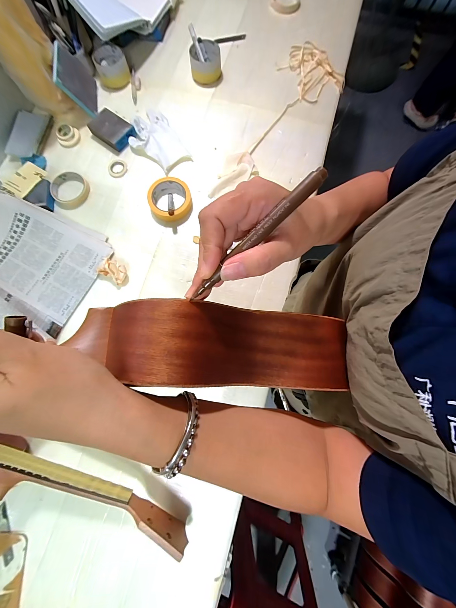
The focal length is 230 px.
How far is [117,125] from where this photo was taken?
564 millimetres

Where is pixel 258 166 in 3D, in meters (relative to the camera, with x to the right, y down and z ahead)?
(0.075, -0.339, 0.556)

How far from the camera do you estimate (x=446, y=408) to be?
132 millimetres

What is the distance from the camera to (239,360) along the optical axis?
198 mm

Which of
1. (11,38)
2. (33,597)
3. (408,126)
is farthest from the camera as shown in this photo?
(408,126)

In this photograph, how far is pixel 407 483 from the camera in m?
0.161

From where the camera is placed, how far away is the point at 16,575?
0.400 metres

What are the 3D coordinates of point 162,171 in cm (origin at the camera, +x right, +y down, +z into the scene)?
(-16.1, -32.7, 55.7)

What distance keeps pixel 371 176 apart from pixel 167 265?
0.408m

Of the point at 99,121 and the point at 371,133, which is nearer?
the point at 99,121

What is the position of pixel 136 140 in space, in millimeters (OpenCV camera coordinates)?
(-229, -410, 567)

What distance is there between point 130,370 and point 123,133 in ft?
2.117

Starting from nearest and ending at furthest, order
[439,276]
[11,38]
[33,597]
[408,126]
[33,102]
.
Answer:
[439,276] < [33,597] < [11,38] < [33,102] < [408,126]

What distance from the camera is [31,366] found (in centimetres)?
12.5

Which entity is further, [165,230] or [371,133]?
[371,133]

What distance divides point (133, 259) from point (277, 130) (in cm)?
48.9

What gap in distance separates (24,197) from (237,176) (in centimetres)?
49.8

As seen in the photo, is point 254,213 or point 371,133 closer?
point 254,213

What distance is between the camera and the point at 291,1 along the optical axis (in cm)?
62.7

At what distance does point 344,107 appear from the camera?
4.297ft

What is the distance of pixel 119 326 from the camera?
0.171 metres

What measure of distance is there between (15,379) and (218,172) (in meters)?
0.576

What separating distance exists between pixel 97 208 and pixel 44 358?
1.776 feet
